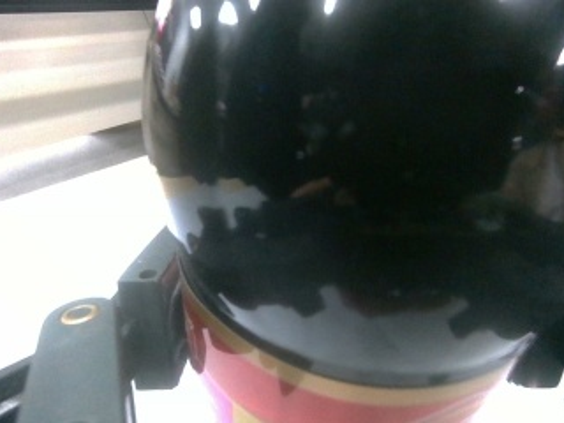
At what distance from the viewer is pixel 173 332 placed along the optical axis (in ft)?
0.260

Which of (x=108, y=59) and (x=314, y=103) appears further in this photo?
(x=108, y=59)

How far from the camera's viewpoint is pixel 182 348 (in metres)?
0.083

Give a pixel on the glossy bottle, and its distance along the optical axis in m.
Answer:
[381,177], 0.045 m

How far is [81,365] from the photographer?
0.057 meters

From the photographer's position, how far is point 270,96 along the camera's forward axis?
0.046 m

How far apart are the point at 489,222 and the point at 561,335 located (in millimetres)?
43

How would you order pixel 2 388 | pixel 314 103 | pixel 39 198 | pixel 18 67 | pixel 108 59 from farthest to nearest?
pixel 108 59, pixel 18 67, pixel 39 198, pixel 2 388, pixel 314 103

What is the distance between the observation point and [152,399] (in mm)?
175

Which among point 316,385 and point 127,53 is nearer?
point 316,385

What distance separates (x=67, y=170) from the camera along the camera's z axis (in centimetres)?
148.7

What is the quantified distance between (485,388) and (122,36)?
1.542 m

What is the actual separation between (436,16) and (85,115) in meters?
1.545

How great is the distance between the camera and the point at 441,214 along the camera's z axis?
0.046m

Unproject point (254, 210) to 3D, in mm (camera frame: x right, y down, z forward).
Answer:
(-4, 0, 53)

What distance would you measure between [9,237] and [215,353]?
0.287m

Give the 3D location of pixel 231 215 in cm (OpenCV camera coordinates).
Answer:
(-0.7, 0.1, 5.5)

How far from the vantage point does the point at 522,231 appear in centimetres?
4.7
